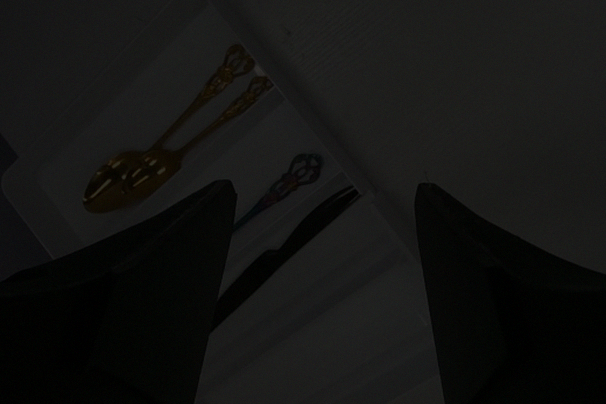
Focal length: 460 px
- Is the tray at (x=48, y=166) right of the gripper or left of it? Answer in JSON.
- {"result": "left"}
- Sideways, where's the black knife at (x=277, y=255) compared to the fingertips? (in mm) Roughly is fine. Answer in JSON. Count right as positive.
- {"right_mm": -48}
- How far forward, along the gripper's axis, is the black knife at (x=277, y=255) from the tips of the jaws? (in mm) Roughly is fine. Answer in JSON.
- {"result_mm": 87}
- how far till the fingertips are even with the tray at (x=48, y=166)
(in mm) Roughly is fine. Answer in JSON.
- {"result_mm": 172}
